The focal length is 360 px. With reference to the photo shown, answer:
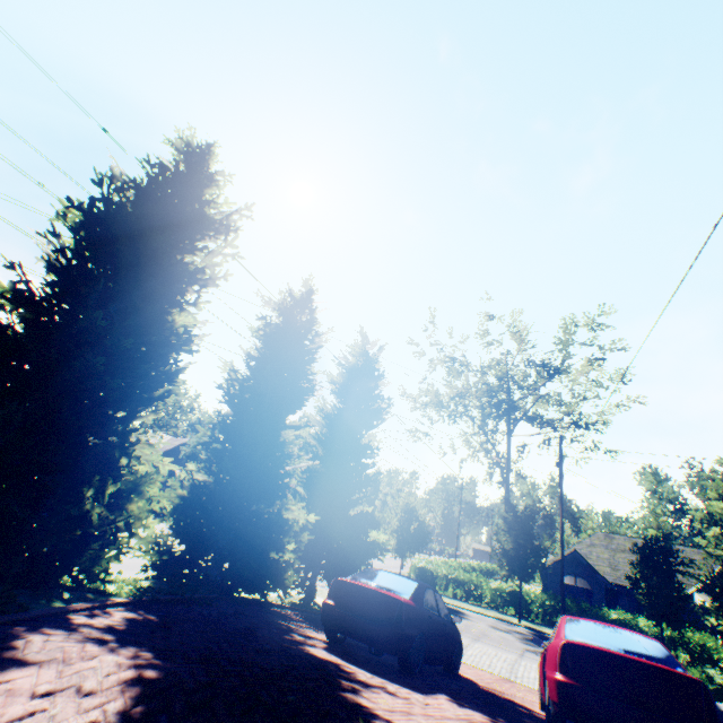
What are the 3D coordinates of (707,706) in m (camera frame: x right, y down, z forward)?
(4.20, 4.19, 4.39)

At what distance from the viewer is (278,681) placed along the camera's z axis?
14.2ft

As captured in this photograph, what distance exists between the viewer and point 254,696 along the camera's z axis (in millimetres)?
3754

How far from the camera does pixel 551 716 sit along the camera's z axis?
5.03 m

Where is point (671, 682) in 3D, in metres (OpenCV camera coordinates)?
(3.91, 4.05, 4.56)

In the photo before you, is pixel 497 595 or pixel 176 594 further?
pixel 497 595

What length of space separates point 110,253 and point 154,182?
80.0 inches

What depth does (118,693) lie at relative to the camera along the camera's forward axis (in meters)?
3.29

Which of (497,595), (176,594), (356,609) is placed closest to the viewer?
(356,609)

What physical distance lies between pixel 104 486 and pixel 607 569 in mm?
40232

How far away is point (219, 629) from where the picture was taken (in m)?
6.14

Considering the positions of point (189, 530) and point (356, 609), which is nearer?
point (356, 609)

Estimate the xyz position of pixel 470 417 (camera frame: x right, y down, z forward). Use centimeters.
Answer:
(1099, 564, 3644)

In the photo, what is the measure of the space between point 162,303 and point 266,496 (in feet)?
20.6

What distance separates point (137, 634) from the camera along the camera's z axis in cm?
489

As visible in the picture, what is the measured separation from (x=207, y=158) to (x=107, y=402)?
7266 mm

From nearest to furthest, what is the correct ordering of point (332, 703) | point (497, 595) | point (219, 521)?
point (332, 703) → point (219, 521) → point (497, 595)

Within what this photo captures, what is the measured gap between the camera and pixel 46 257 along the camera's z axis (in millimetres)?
7703

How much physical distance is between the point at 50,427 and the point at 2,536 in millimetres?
1871

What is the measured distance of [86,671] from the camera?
351 centimetres

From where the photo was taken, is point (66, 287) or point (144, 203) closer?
point (66, 287)

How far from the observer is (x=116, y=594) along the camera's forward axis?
6.21 metres

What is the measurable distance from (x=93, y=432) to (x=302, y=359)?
20.1 ft
